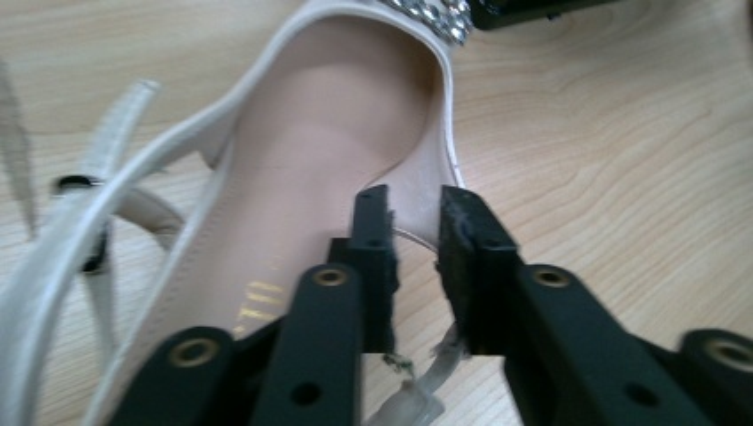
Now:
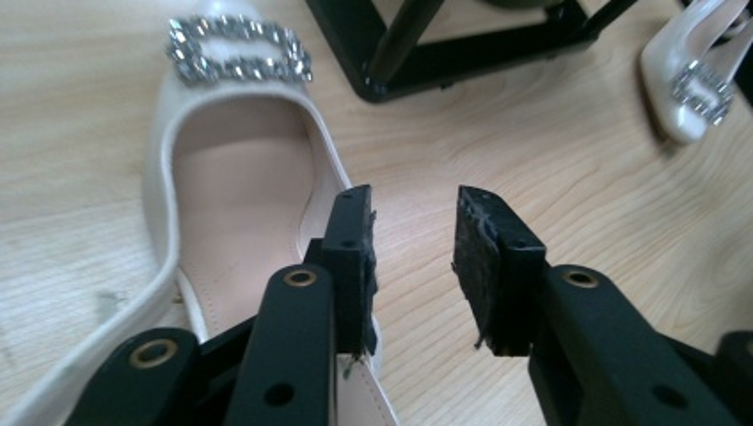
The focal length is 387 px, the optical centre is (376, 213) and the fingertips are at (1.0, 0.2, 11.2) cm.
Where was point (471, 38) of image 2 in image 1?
out of view
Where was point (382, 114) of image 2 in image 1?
[493, 41]
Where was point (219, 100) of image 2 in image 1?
[364, 15]
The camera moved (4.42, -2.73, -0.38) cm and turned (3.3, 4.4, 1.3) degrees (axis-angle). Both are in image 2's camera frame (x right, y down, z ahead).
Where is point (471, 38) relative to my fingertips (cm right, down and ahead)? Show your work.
In image 1: out of view, so can't triangulate
Depth by eye ≈ 27.6 cm
Right of the camera = (x − centre x) × depth ÷ focal length = (471 − 376) × 27.6 ÷ 387 = 6.8 cm
Down from the camera = (y − centre y) × depth ÷ focal length = (38 − 213) × 27.6 ÷ 387 = -12.5 cm
From the fingertips = (right, down, depth) − fingertips = (6.8, -12.5, 27.6) − (1.0, 0.2, 11.2) = (5.8, -12.7, 16.4) cm
Would closing now pinch that exact spot? no
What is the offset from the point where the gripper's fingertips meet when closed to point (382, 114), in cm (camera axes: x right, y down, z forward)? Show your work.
In image 1: (493, 41)
Lens distortion: small
Without the rotation = (493, 41) rotated by (-3.3, -4.4, -1.3) degrees = (455, 68)
Shift in x = 455 − 382 = 73 px
Pixels from centre = 455 − 376 = 79 px
Depth = (focal length × move right − pixels from centre × move ahead) ÷ shift = (387 × 4.42 − 79 × (-0.38)) ÷ 73 = (1710.54 − (-30.02)) ÷ 73 = 1740.56 ÷ 73 = 23.8 cm
Right of the camera = (x − centre x) × depth ÷ focal length = (382 − 376) × 23.8 ÷ 387 = 0.4 cm
Down from the camera = (y − centre y) × depth ÷ focal length = (114 − 213) × 23.8 ÷ 387 = -6.1 cm
From the fingertips = (right, down, depth) − fingertips = (0.4, -6.1, 23.8) − (1.0, 0.2, 11.2) = (-0.6, -6.3, 12.6) cm
Would closing now pinch that exact spot? no
